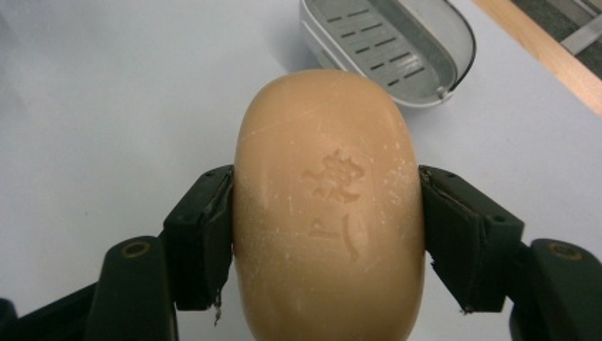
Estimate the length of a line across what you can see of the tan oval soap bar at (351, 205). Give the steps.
Actual span ≈ 5.2 cm
Opposite edges: (234, 205), (420, 205)
Apparent span = 420 − 234 = 186 px
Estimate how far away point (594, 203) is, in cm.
23.4
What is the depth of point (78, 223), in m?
0.205
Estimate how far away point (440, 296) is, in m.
0.205
